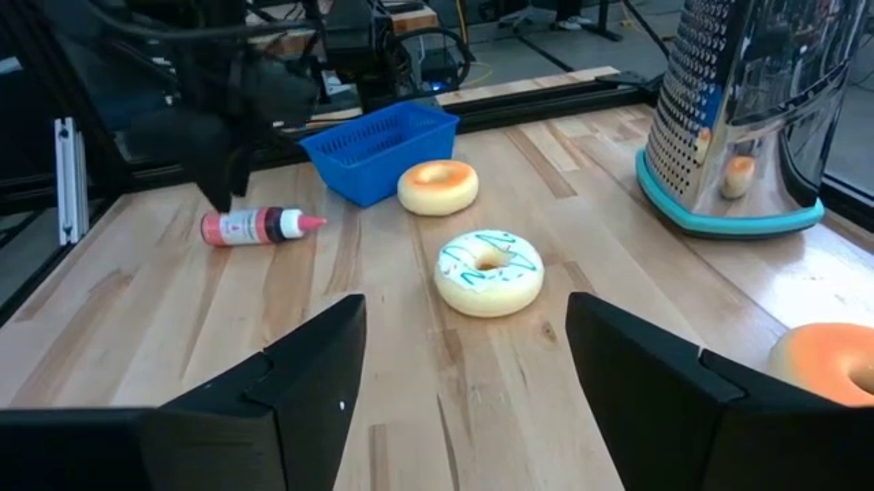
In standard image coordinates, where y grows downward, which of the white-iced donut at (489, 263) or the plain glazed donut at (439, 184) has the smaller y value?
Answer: the plain glazed donut
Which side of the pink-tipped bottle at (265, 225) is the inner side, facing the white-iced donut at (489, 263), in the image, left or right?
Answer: right
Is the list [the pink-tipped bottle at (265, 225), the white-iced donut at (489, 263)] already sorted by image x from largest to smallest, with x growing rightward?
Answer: no
